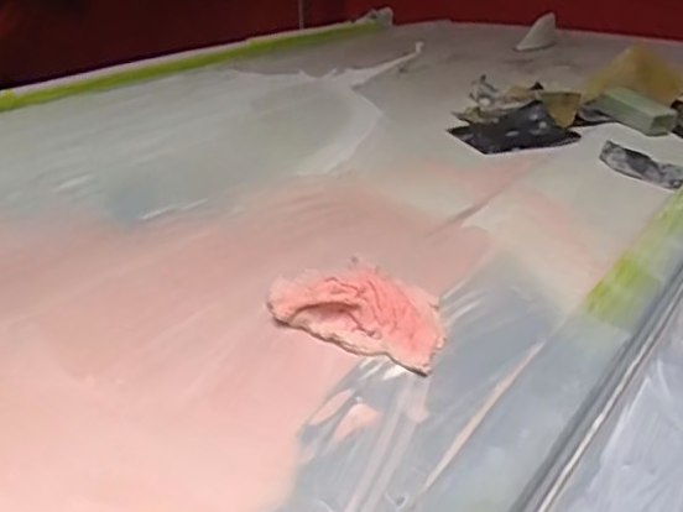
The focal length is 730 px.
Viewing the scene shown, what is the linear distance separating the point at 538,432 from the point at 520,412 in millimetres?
17

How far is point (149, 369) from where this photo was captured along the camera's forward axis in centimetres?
52.8

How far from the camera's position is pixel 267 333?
561mm

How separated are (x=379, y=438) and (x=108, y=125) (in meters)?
0.733

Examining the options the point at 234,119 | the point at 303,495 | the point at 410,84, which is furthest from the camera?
the point at 410,84

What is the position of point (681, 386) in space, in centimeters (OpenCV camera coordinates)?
(25.6, 9.8, 54.8)

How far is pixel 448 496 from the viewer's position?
1.312 feet

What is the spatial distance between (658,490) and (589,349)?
106mm

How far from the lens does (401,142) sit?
965 mm

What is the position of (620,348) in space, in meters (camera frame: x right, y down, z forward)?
(0.209, 0.069, 0.546)

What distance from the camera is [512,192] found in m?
0.768

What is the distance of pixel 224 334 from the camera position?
0.571 metres

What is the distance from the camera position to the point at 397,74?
1.251m

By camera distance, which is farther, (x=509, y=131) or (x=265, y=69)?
(x=265, y=69)

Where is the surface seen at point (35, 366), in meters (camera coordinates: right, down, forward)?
(-0.222, 0.080, 0.526)

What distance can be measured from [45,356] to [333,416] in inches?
8.73

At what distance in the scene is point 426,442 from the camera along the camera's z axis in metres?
0.471

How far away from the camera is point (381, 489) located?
17.17 inches

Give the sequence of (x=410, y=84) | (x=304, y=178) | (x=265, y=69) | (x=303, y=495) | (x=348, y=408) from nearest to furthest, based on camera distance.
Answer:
(x=303, y=495), (x=348, y=408), (x=304, y=178), (x=410, y=84), (x=265, y=69)

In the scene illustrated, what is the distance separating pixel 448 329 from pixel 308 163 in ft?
1.152

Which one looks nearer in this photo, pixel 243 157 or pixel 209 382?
pixel 209 382

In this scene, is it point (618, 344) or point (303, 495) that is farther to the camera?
point (618, 344)

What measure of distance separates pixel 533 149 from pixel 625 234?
20.5 centimetres
